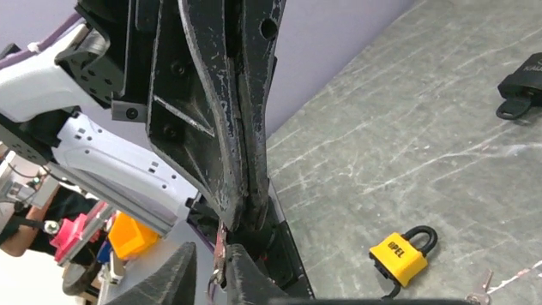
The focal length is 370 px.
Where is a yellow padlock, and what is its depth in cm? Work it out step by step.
Pixel: (400, 259)
Endpoints: (381, 273), (437, 234)
Size in pixels = √((437 − 381)² + (273 − 234)²) = 68 px
Physical size ≈ 6.6 cm
Depth = focal length × physical size / size in pixels = 370 × 6.6 / 68 = 35.9 cm
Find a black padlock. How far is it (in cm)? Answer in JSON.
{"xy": [539, 83], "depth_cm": 35.9}
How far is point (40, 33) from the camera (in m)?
0.638
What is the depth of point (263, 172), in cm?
13.3
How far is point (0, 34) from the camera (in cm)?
63.1
